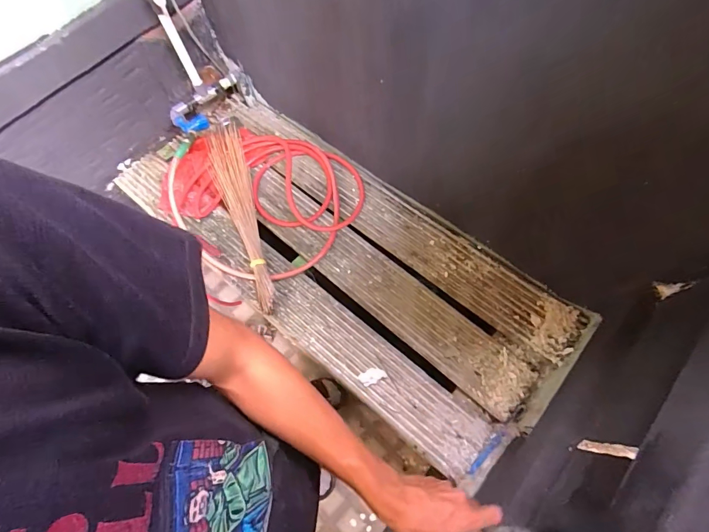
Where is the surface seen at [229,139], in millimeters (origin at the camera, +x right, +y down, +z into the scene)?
(-367, -373, 1128)

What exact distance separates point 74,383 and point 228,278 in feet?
2.73

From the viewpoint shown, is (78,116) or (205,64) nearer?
(78,116)

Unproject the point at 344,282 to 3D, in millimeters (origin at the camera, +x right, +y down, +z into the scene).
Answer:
(-26, 41, 981)

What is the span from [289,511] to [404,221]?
746 millimetres

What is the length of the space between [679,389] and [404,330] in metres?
0.57

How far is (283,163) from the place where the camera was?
110.6 cm

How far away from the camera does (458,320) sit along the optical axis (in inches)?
36.75

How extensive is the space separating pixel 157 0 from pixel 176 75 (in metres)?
0.23

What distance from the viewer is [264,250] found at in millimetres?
1028

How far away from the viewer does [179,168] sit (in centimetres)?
110.5

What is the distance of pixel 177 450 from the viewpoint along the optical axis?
0.25 m

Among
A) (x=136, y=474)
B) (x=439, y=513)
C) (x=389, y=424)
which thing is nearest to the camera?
(x=136, y=474)

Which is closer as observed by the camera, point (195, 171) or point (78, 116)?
point (78, 116)

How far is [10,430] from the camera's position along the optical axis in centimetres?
14.9

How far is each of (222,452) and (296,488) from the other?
0.589ft

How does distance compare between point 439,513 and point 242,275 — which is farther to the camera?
point 242,275

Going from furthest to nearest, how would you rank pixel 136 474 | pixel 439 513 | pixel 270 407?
pixel 439 513 > pixel 270 407 > pixel 136 474

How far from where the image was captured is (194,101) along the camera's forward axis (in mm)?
1044

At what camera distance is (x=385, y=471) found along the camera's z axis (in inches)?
17.23

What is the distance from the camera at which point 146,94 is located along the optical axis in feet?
3.39

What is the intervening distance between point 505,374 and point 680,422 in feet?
1.68

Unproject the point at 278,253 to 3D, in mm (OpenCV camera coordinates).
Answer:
(-203, -34, 1027)
